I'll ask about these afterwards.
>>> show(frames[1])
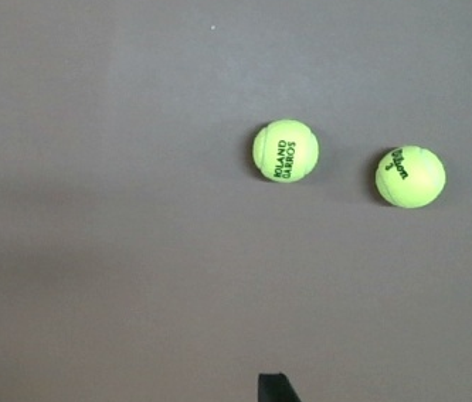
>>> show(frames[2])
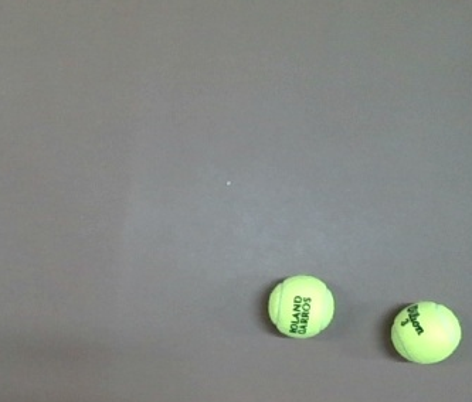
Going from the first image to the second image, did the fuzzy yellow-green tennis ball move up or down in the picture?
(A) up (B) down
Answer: B
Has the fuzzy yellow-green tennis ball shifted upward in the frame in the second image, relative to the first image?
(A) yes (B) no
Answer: B
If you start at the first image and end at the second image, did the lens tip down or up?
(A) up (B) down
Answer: A
